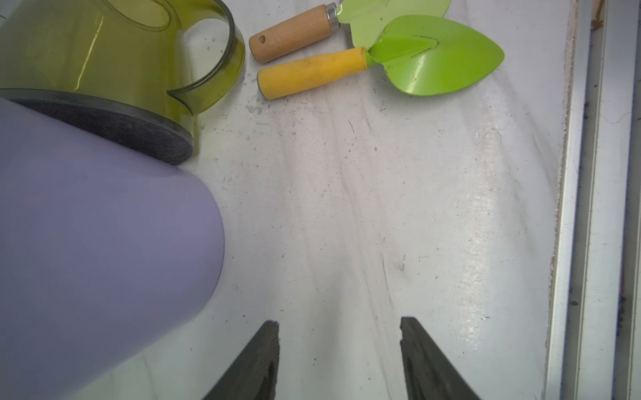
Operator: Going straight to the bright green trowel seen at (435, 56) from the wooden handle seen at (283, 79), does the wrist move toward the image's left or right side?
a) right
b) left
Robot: a
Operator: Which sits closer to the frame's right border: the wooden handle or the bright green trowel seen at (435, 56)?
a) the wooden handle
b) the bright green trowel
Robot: b
